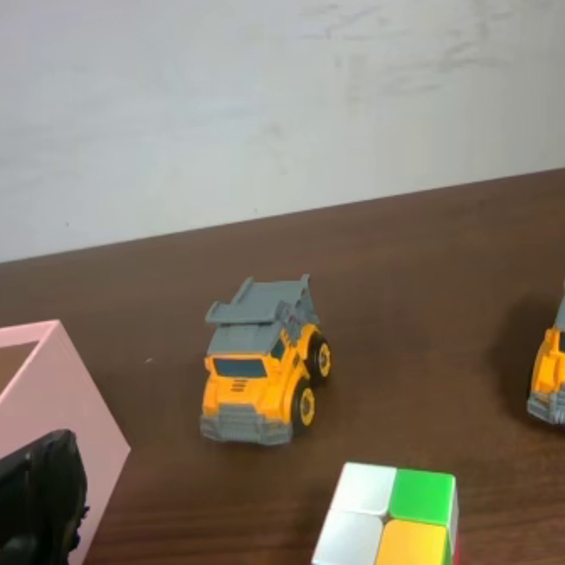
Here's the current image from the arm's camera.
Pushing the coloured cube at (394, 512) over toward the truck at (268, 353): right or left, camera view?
Left.

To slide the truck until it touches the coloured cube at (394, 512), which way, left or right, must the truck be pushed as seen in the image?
Right.

